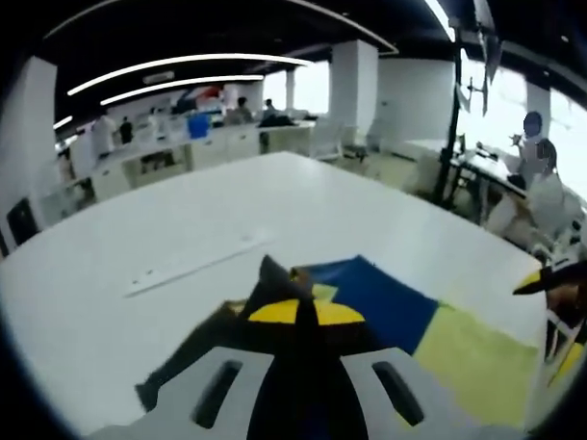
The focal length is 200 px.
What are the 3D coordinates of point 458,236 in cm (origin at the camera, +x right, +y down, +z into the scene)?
(38.1, 4.1, 36.0)

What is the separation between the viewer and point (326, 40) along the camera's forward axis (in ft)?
10.975

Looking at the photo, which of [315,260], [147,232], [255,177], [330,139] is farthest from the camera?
[330,139]

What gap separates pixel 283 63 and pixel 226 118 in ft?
10.328

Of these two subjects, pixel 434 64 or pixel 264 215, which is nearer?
pixel 264 215

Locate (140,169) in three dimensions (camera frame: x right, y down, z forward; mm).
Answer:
(-3419, -1068, 3490)

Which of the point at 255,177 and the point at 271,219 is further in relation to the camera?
the point at 255,177

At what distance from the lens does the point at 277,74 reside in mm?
5496

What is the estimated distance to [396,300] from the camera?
0.770ft

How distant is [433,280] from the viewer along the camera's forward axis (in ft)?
0.871

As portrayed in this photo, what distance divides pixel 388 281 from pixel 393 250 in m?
0.094

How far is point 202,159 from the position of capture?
1937 mm

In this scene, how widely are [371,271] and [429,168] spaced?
186.7 centimetres

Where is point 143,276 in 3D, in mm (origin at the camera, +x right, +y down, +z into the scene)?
(-265, 101, 279)

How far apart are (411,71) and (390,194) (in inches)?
185.03

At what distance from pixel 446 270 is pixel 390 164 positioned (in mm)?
3993

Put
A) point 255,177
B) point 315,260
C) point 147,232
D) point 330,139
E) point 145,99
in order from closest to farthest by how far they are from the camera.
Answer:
point 315,260
point 147,232
point 255,177
point 330,139
point 145,99

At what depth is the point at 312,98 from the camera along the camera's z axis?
5049 millimetres

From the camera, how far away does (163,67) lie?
3.584m

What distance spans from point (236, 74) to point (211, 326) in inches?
288.15

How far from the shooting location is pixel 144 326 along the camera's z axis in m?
0.198

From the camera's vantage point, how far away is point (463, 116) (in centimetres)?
48.5

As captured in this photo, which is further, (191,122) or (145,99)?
(145,99)
